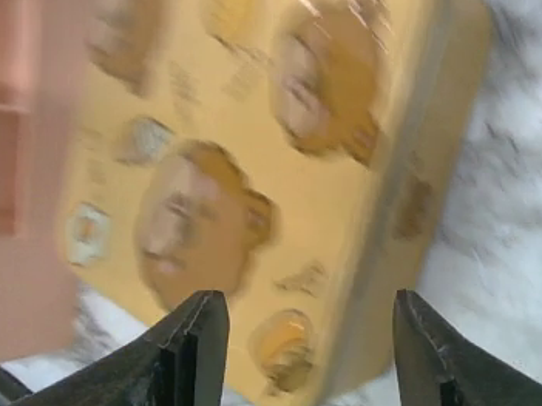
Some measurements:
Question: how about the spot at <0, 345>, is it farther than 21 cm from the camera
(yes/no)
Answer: Yes

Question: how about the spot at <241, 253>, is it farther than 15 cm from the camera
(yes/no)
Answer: Yes

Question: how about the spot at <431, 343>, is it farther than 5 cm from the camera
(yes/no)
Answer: Yes

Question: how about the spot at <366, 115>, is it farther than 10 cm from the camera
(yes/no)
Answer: Yes

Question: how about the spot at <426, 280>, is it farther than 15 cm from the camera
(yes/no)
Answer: Yes

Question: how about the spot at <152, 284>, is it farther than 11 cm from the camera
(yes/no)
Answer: Yes

